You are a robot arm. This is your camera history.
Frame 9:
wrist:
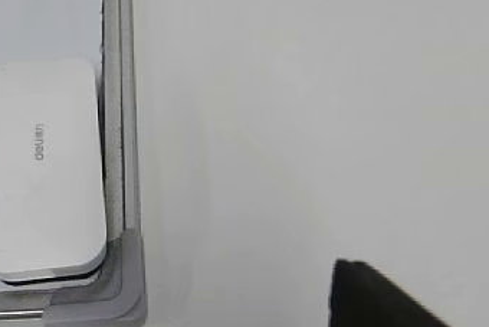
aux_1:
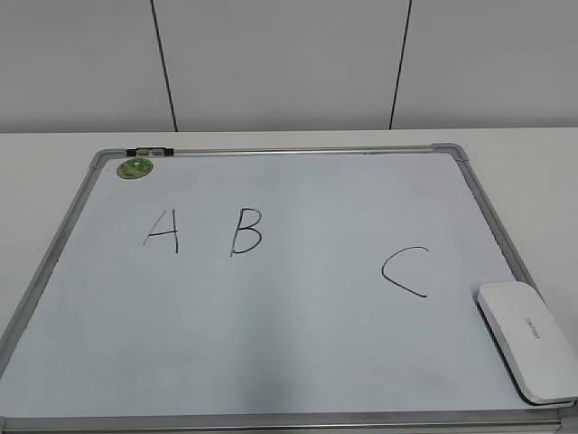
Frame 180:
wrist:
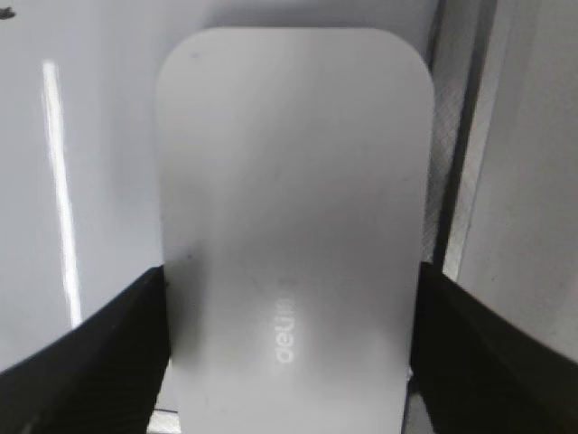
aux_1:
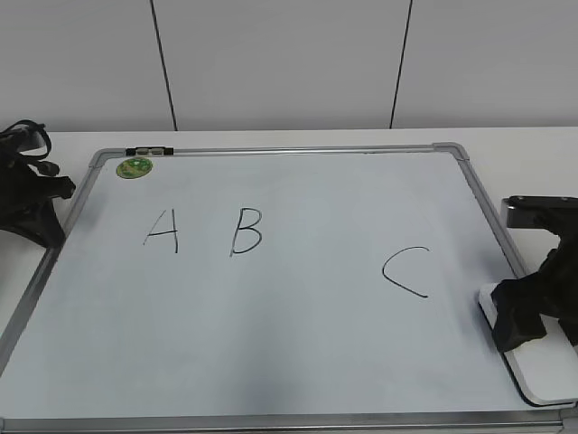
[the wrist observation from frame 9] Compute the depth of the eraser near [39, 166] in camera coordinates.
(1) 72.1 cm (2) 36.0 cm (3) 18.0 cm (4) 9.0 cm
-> (2) 36.0 cm
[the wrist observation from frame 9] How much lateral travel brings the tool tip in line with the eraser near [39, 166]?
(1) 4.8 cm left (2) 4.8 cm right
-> (1) 4.8 cm left
